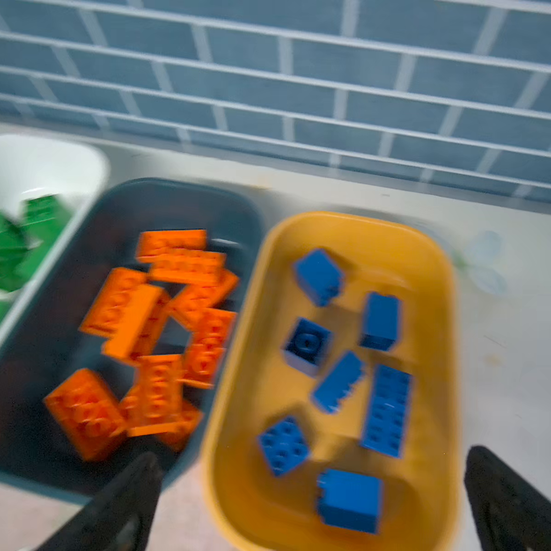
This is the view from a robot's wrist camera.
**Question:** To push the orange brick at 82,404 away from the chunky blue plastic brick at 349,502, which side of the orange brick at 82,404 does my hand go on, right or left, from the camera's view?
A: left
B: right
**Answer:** B

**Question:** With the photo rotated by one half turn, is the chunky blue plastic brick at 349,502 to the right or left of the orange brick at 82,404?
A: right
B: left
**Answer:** B

